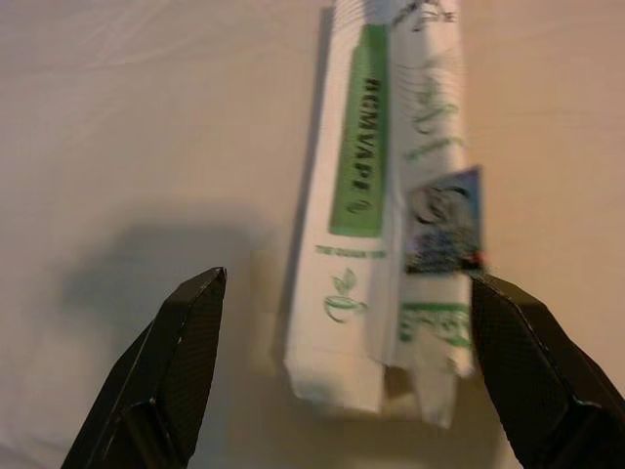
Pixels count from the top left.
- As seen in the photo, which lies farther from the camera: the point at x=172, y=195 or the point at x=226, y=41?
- The farther one is the point at x=226, y=41.
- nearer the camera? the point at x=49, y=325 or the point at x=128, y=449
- That would be the point at x=128, y=449.
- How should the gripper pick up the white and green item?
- Gently, so it doesn't get crushed or torn
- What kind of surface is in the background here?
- A plain, pale beige surface
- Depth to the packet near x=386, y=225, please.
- It's 0.112 m away.
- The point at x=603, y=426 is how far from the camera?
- That's 0.064 m.
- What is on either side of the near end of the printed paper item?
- The black gripper fingers
